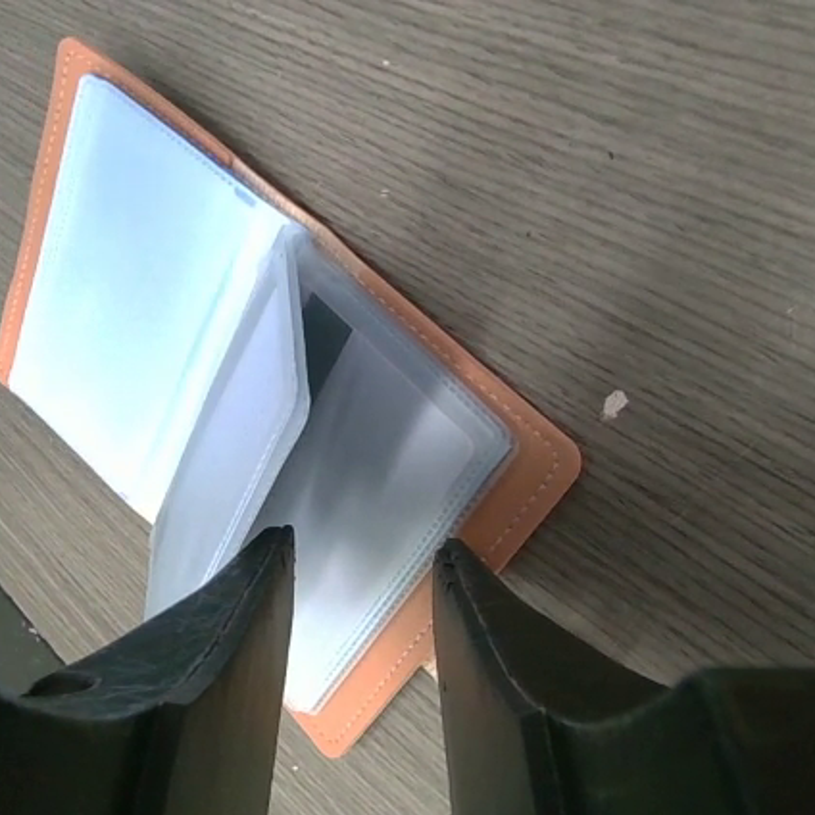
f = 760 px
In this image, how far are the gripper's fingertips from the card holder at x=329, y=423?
The distance from the fingertips to the card holder at x=329, y=423 is 0.027 m.
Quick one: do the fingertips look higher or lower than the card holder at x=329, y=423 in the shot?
The fingertips are lower in the shot.
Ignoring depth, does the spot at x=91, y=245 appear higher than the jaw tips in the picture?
Yes.
